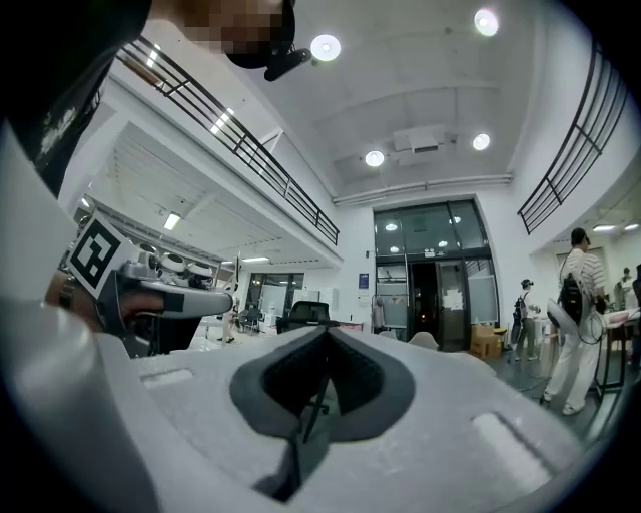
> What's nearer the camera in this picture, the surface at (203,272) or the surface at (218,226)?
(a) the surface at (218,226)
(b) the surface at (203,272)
b
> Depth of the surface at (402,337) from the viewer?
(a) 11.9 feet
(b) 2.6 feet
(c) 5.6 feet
a
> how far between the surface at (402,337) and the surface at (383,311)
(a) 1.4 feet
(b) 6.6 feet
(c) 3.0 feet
c
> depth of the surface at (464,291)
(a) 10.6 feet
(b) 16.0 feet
a
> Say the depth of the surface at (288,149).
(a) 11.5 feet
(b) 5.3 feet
a
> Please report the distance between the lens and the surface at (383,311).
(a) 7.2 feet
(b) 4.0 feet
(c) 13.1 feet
c
